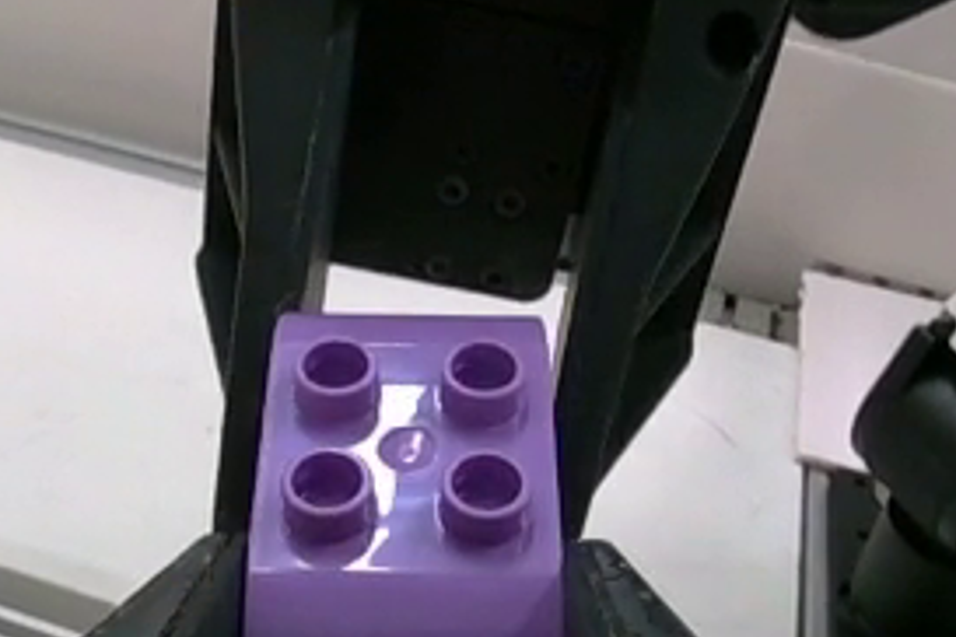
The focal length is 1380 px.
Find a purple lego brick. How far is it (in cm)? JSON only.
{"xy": [404, 575], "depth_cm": 13.4}
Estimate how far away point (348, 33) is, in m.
0.187
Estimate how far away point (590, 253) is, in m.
0.181
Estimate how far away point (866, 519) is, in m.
0.654
